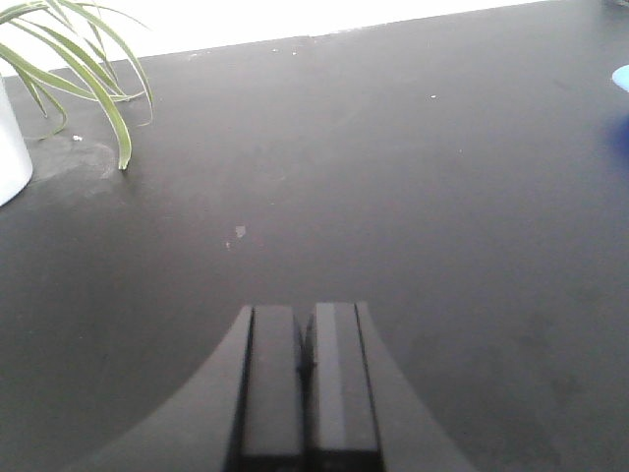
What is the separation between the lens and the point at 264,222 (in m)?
0.380

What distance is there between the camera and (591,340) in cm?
25.3

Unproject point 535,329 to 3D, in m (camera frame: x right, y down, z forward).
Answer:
(0.124, 0.061, 0.264)

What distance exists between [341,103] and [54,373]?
15.05 inches

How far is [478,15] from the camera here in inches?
28.70

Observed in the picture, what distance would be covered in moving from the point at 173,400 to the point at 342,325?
0.123ft

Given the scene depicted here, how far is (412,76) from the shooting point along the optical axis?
1.887 ft

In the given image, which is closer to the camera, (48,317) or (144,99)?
(48,317)

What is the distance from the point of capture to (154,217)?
0.406 m

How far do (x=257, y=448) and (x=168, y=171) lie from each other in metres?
0.418

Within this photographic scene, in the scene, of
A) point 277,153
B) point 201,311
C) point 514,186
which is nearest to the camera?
point 201,311

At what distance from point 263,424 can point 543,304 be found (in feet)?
0.795

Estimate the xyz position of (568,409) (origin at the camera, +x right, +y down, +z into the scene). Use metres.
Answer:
(0.121, 0.089, 0.225)

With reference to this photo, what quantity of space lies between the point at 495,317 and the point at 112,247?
10.99 inches

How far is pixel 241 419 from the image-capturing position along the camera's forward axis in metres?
0.079

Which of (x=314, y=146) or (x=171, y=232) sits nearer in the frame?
(x=171, y=232)

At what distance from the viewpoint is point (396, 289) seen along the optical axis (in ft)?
0.990

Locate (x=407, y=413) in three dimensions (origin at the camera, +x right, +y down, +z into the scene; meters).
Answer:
(0.016, 0.031, 0.077)

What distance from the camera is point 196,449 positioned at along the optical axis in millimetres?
68

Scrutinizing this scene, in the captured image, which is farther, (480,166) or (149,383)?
(480,166)

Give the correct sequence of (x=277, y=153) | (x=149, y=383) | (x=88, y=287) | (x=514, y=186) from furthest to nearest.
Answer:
(x=277, y=153) > (x=514, y=186) > (x=88, y=287) > (x=149, y=383)

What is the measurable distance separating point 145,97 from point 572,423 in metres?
0.584

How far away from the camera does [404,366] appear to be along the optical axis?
0.256 m
